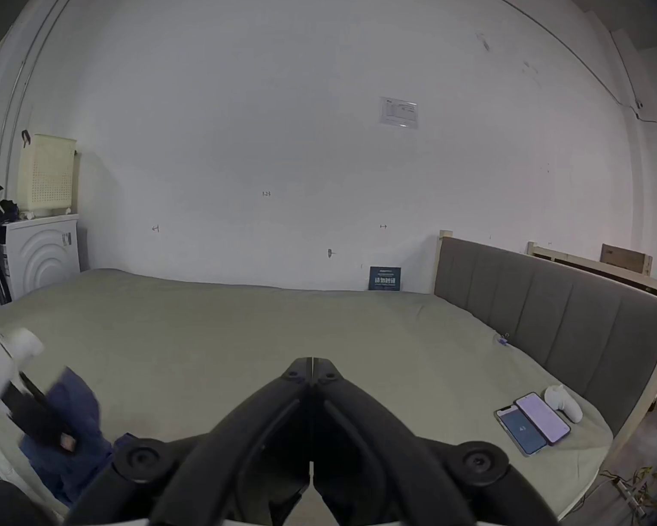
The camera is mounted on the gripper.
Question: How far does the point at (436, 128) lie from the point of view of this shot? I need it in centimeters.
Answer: 116.1 centimeters

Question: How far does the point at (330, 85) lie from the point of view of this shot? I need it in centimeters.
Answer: 106.9 centimeters

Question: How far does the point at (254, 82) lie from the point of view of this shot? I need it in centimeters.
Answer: 102.2 centimeters

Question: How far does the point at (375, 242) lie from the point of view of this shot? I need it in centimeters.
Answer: 125.9 centimeters

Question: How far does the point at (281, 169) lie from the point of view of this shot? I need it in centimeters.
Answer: 114.0 centimeters

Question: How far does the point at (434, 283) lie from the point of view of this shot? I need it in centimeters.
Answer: 123.8 centimeters

